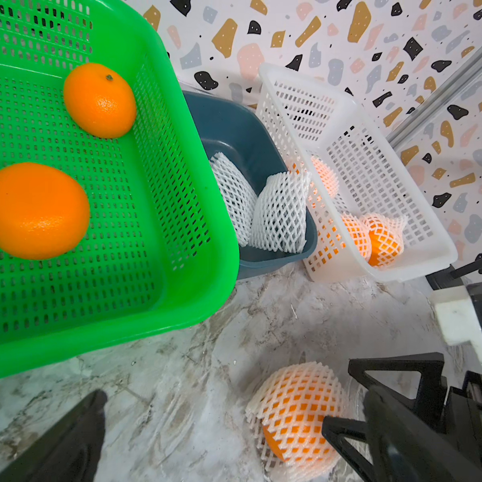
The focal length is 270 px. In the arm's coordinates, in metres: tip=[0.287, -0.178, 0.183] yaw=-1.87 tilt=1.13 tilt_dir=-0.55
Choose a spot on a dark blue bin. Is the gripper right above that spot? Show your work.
Dark blue bin: pixel (231, 129)
Where the gripper would land: (136, 428)
Offset right in the image ≈ 0.059 m
Offset up in the image ≈ 0.358 m
Image right, in the arm's axes = (cos(yaw), sin(yaw)) = (cos(-1.87), sin(-1.87)) = (-0.295, -0.956)
Image up, in the arm's axes = (-sin(yaw), cos(yaw)) = (0.956, -0.295)
Move = offset right × image right + offset up × image up = 0.059 × (-0.295, -0.956) + 0.358 × (0.956, -0.295) = (0.325, -0.162) m
Target = tip + move = (0.287, -0.178) + (0.325, -0.162) = (0.612, -0.340) m
Length of the move = √(0.325² + (-0.162)²) = 0.363 m
Lined up (within 0.02 m)? 0.363 ≥ 0.02, so no
